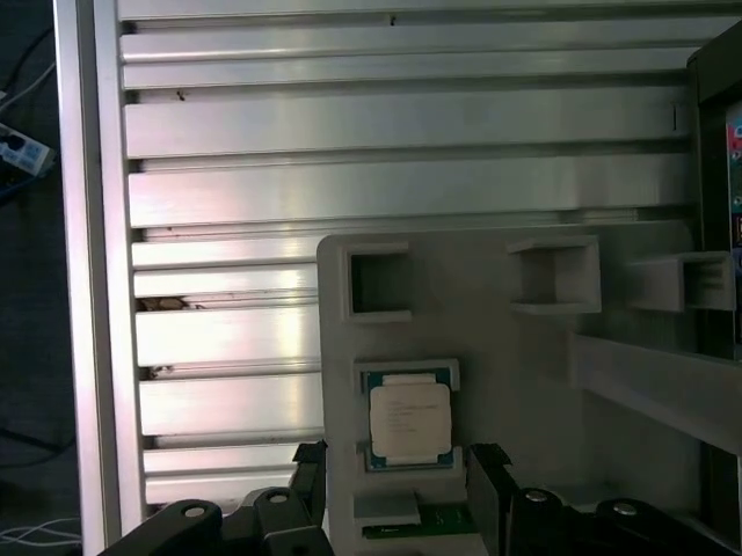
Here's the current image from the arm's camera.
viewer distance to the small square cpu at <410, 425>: 24cm.
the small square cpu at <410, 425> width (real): 4cm.
